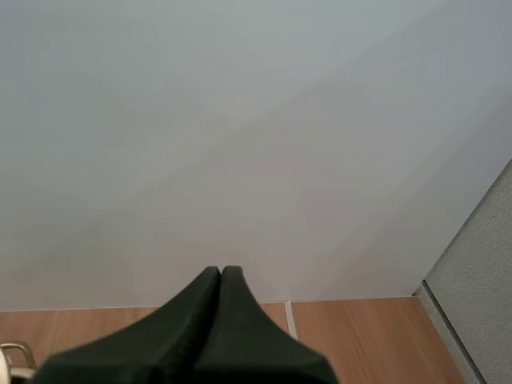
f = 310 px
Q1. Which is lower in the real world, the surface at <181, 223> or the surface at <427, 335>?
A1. surface at <427, 335>

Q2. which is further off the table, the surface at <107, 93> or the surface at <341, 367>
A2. surface at <107, 93>

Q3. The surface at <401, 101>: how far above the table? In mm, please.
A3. 399

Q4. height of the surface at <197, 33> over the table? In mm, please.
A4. 454

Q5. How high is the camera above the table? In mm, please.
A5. 524

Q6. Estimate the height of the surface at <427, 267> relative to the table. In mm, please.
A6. 91

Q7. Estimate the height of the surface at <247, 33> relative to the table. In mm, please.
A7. 457

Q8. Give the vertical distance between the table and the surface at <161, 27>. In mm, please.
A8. 457

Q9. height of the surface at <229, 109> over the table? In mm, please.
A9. 383

